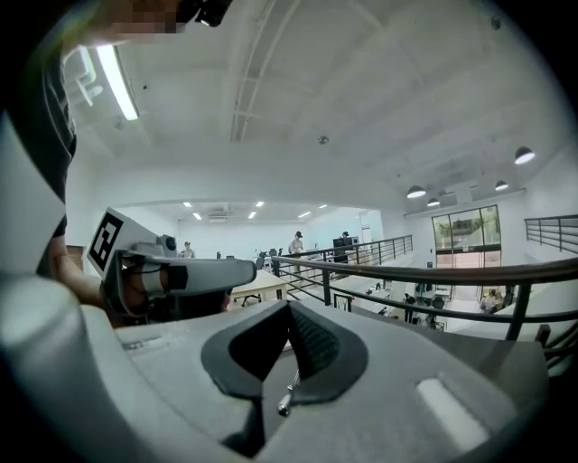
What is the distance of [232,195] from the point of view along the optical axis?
7.434 ft

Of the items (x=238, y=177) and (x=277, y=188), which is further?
(x=277, y=188)

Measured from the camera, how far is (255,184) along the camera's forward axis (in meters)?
2.448

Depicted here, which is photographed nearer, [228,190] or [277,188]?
[228,190]

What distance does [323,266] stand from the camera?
1.262 meters

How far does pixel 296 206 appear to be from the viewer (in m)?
5.579

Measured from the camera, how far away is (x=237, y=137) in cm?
221.0

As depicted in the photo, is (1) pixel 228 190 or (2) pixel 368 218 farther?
(2) pixel 368 218

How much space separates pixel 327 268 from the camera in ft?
3.983

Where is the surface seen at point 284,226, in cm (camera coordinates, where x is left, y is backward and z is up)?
(24.3, -549.5, 20.6)

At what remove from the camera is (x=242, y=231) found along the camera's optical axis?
568.3cm

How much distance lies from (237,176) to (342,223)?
470.3cm

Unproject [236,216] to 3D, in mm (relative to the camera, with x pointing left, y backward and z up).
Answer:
(2359, -5607, 648)

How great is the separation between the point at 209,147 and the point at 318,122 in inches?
85.32

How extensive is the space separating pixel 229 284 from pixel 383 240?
5.472m

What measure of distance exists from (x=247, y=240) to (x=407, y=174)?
6949 mm

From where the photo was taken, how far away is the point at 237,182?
2.306 metres

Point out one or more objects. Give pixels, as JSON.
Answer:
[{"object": "thin rod", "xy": [286, 394]}]
